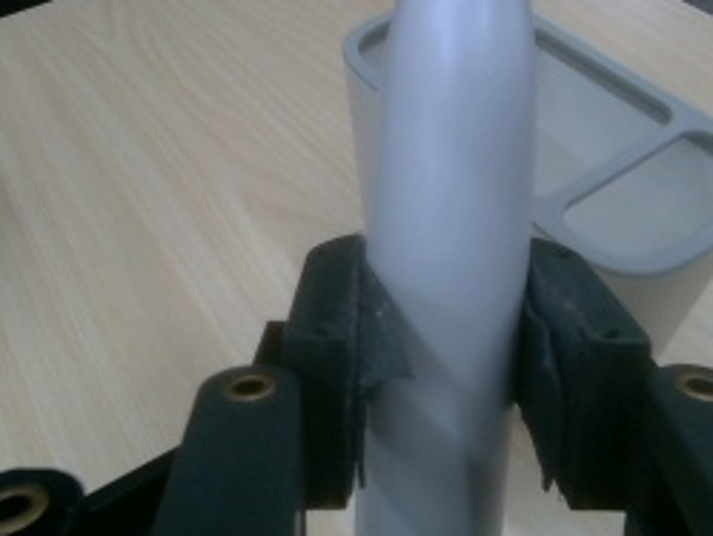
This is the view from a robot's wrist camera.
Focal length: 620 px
What depth would a depth sensor at the camera report for pixel (660, 319)?
[A] 19.4 cm [B] 10.8 cm [C] 63.1 cm [D] 35.0 cm
A
If I'm looking through this camera, how far away is pixel (190, 236)?
[A] 32.6 cm [B] 15.7 cm
A
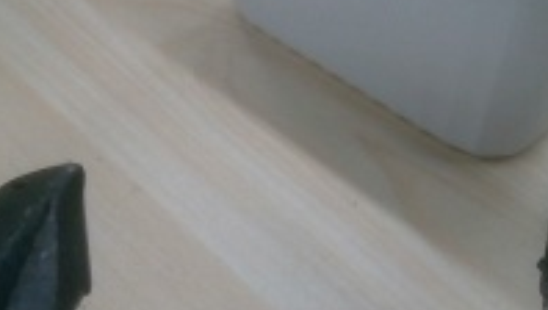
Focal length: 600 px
What depth would a depth sensor at the camera report for pixel (482, 256)?
[A] 19.4 cm [B] 36.5 cm
A
If I'm looking through this camera, how far away is pixel (518, 233)?
[A] 13.6 cm [B] 19.8 cm
B
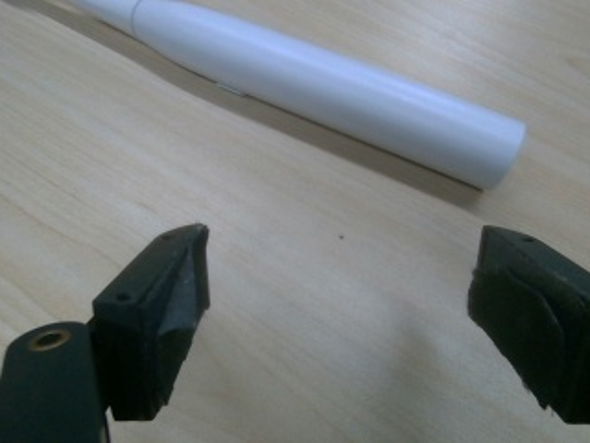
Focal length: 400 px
What depth would a depth sensor at the camera report for pixel (260, 159)?
[A] 7.1 cm [B] 4.8 cm [C] 15.3 cm [D] 10.4 cm
C
If I'm looking through this camera, how far away is pixel (28, 185)?
[A] 7.8 cm [B] 14.2 cm
B
